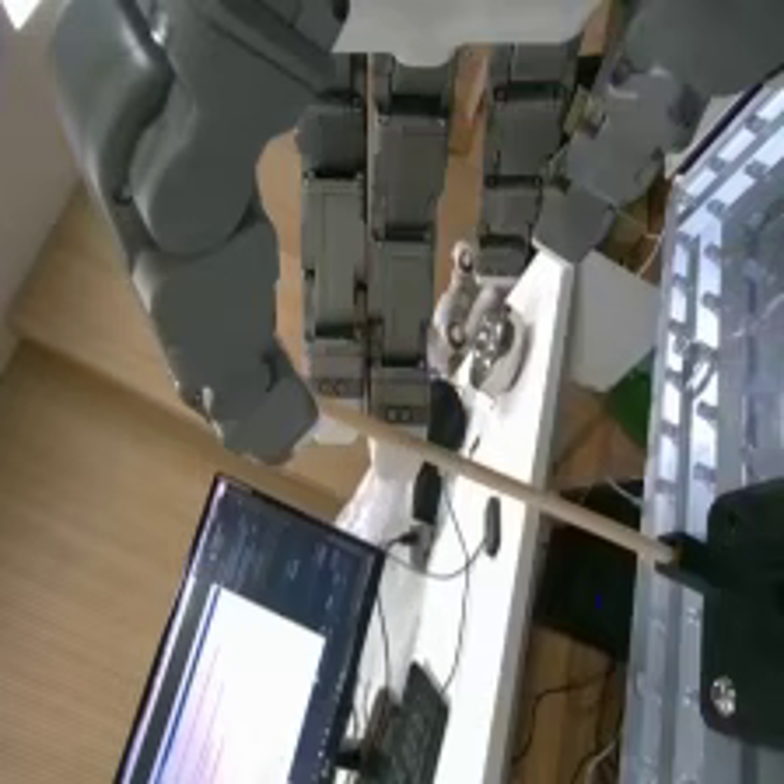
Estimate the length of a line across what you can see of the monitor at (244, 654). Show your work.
True size ≈ 32.0 cm
Edge pixels: (169, 629), (352, 690)
Size in the image = √((352 - 169)² + (690 - 629)²) = 193 px
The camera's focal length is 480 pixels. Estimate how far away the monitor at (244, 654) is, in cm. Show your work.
Depth = focal length × true size / size in the image = 480 × 32.0 / 193 = 79.6 cm
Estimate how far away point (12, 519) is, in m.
2.240
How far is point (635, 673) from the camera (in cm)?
22.6
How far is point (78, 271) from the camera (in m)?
2.422
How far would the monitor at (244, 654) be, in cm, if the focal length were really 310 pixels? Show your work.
Depth = focal length × true size / size in the image = 310 × 32.0 / 193 = 51.4 cm
